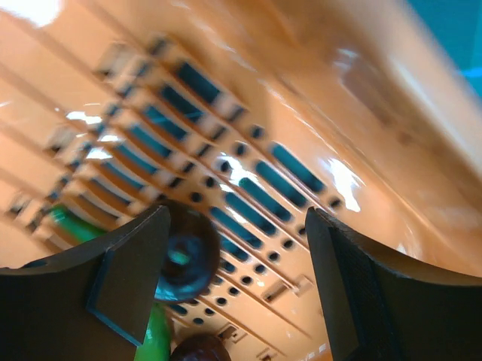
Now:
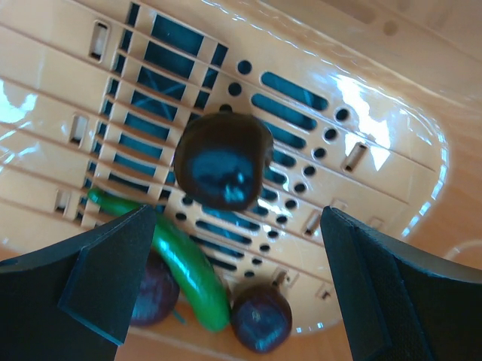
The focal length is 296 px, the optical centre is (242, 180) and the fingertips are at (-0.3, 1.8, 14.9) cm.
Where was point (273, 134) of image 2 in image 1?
[262, 200]
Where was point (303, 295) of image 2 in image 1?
[245, 352]
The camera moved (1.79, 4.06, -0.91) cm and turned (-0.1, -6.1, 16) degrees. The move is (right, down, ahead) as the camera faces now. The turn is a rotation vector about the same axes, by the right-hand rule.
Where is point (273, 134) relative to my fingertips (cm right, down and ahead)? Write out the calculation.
Match in image 1: (262, 200)
Lens distortion: small
With the camera's turn undone = (262, 200) rotated by (0.1, 6.1, -16) degrees = (298, 189)
Shift in y = 189 − 134 = 55 px
Pixels from centre = 189 − 180 = 9 px
Depth = (focal length × move down − pixels from centre × move ahead) ÷ shift = (296 × 4.06 − 9 × (-0.91)) ÷ 55 = (1201.76 − (-8.19)) ÷ 55 = 1209.95 ÷ 55 = 22.0 cm
Right of the camera = (x − centre x) × depth ÷ focal length = (273 − 242) × 22.0 ÷ 296 = 2.3 cm
Down from the camera = (y − centre y) × depth ÷ focal length = (134 − 180) × 22.0 ÷ 296 = -3.4 cm
Offset = (right, down, depth) − fingertips = (2.3, -3.4, 22.0) − (-0.3, 1.8, 14.9) = (2.6, -5.2, 7.1) cm
Would closing now pinch that exact spot? no
